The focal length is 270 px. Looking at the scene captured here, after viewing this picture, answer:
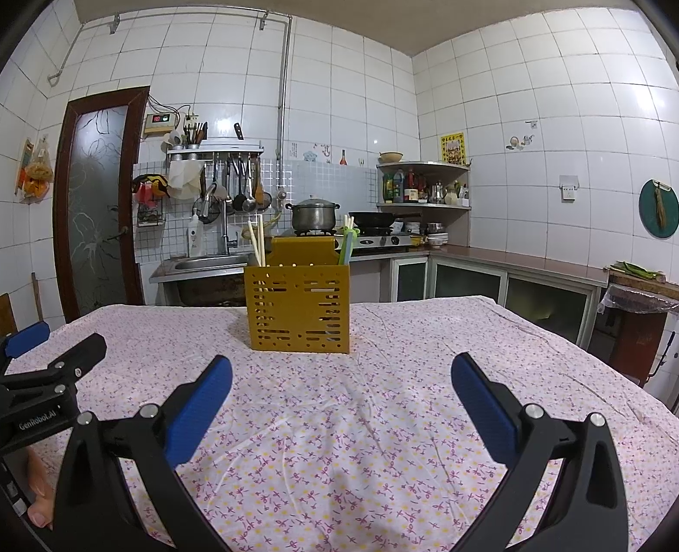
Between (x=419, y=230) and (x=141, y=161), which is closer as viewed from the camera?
(x=141, y=161)

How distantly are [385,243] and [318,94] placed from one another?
1.23 m

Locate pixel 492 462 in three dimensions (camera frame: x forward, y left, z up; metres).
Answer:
(0.156, -0.129, -0.157)

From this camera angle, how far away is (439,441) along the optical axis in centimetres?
19.4

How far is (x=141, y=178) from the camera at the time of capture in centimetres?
105.9

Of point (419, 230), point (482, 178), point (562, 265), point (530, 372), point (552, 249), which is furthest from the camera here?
point (419, 230)

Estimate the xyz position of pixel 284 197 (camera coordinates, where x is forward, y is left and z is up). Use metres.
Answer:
(1.569, 0.336, 0.484)

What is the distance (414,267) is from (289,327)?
131.0cm

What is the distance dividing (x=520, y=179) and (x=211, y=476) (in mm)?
2078

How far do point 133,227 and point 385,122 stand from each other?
2.05 meters

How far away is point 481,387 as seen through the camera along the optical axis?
0.07m

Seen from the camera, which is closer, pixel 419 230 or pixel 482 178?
pixel 482 178

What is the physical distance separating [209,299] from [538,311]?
158.5cm

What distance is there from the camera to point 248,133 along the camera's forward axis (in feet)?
4.79

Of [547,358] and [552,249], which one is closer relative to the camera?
[547,358]

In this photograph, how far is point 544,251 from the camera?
1.40 m

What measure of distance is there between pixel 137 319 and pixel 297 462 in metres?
0.51

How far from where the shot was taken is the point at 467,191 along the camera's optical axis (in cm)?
185.2

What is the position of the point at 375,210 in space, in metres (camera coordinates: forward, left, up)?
(2.083, -0.286, 0.527)

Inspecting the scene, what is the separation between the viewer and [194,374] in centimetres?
30.0

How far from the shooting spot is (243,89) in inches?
53.54

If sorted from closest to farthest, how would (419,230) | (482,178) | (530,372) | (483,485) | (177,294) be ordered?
(483,485) → (530,372) → (177,294) → (482,178) → (419,230)

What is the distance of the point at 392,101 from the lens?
6.497ft
